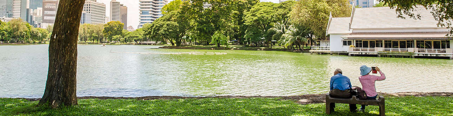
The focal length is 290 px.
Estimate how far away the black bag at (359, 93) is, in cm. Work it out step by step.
Edges: (356, 86), (362, 99)
Real size ≈ 26.2 cm
Size in pixels = √((362 - 356)² + (99 - 86)²) = 14 px
Distance from the camera = focal length × real size / size in pixels = 290 × 26.2 / 14 = 542.7 cm
